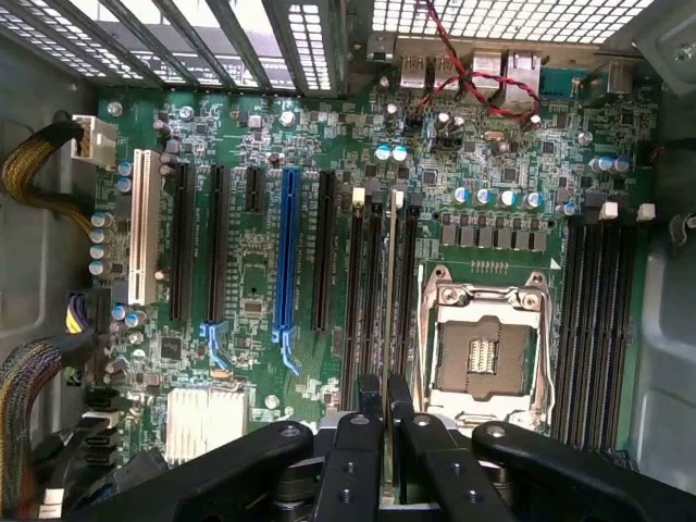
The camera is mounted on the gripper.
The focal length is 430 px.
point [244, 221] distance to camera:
25 centimetres
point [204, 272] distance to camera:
25 centimetres
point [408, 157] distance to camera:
24 centimetres
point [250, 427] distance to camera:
25 centimetres
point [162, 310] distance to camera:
25 centimetres
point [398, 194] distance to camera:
23 centimetres
